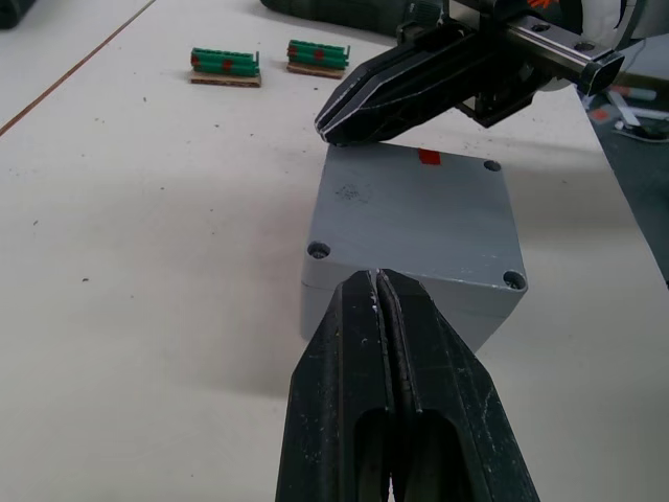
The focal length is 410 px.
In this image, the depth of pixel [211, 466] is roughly 0.148 metres.
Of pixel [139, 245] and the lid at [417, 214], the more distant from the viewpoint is pixel [139, 245].
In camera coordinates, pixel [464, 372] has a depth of 0.064 metres.
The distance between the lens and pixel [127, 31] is 0.343 metres.
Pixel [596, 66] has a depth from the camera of 0.134 metres.
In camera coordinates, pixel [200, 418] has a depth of 0.157 metres.
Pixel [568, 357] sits 0.193 metres from the camera.
